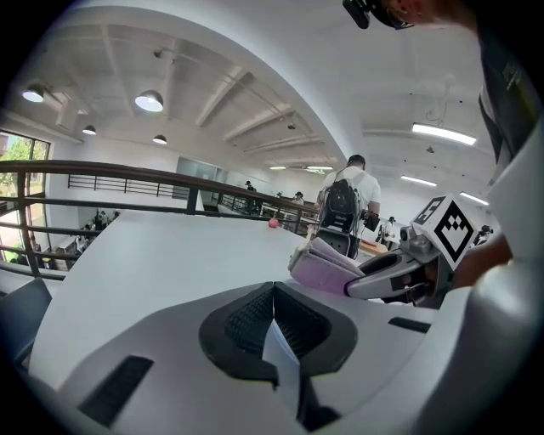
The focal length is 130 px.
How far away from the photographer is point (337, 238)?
3.537 feet

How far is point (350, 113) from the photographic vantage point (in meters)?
2.071

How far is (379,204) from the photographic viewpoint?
0.945 metres

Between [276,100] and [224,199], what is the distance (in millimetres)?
4739

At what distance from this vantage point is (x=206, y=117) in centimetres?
394.8

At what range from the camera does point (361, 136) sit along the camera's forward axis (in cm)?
274.9

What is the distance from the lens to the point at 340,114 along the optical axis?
1798mm

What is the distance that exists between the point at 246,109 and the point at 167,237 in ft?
15.367

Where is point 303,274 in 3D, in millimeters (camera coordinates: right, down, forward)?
(48, 85, 180)

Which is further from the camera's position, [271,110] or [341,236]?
[271,110]

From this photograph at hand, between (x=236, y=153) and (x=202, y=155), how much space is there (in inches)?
69.00

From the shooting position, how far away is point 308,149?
4.623 meters

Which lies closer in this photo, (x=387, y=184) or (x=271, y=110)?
(x=271, y=110)

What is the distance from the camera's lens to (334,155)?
88.01 inches

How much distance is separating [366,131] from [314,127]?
2367mm

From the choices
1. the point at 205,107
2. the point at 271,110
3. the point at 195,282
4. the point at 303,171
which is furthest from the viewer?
the point at 303,171

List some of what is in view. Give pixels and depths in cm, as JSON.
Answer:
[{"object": "cloth", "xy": [326, 268], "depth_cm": 16.7}]

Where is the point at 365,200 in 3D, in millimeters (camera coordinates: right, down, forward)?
(819, -151, 975)
